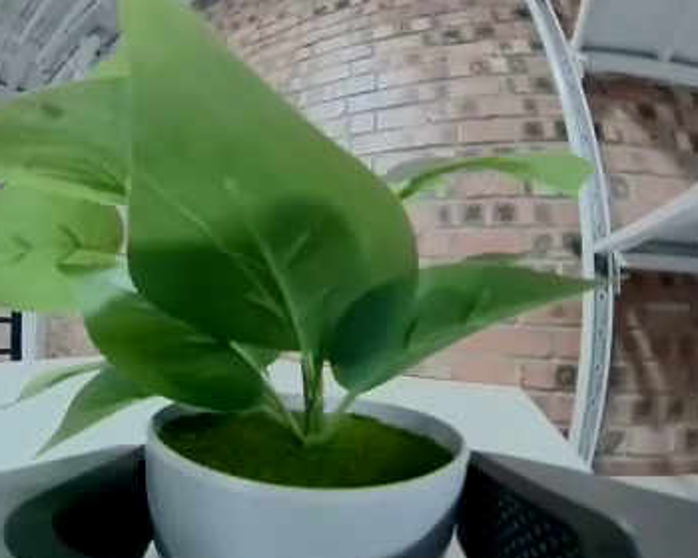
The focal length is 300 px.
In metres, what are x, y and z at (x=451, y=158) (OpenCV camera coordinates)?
(0.217, -0.252, 0.609)

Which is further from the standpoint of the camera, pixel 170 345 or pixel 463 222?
pixel 463 222

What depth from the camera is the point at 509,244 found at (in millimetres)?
552

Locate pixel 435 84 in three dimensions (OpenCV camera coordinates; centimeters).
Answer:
(20.9, -45.1, 64.0)

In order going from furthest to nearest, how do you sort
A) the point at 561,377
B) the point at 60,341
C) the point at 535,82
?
the point at 60,341 → the point at 535,82 → the point at 561,377

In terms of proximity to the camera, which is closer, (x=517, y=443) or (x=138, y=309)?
(x=138, y=309)

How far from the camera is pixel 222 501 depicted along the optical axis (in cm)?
4.4

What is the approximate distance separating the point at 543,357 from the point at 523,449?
1.041ft

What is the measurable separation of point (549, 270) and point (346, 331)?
1.933 feet

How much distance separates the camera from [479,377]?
533 mm

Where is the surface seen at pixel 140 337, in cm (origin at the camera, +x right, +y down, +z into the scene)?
(-5.1, 1.4, 6.3)

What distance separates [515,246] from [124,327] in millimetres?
616

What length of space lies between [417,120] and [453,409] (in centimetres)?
59.1

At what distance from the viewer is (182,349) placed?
0.215 feet

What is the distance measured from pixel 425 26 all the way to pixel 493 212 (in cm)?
53.7

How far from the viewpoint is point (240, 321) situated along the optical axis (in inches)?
2.59

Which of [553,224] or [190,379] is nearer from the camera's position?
[190,379]

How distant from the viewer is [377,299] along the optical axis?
0.236 ft

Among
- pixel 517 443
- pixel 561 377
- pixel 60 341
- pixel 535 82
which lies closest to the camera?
pixel 517 443

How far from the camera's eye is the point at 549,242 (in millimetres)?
528

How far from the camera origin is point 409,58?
2.194ft

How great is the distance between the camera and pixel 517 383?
510 millimetres

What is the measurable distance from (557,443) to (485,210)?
0.439 meters
